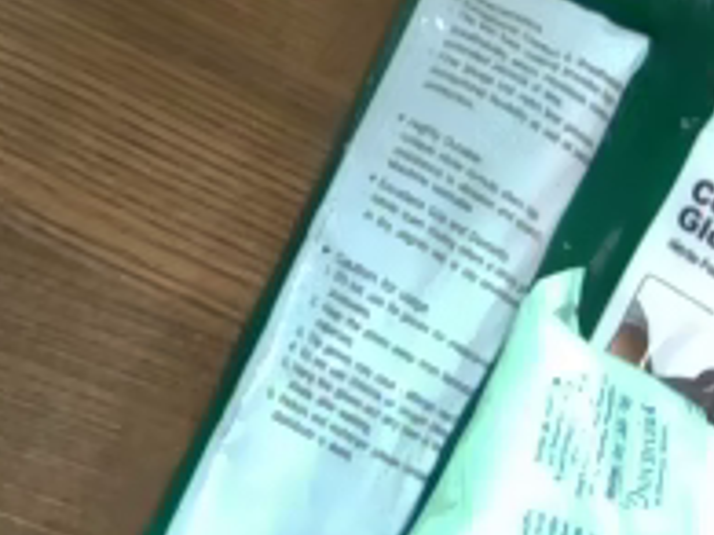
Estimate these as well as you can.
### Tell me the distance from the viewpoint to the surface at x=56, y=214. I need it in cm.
25.3 cm.

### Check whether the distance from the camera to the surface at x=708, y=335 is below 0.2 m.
No.

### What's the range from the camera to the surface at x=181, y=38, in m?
0.261 m.

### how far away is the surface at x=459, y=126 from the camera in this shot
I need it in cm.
26.8 cm.

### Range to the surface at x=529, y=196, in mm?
273 mm.

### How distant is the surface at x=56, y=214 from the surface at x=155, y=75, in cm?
3.8 cm.

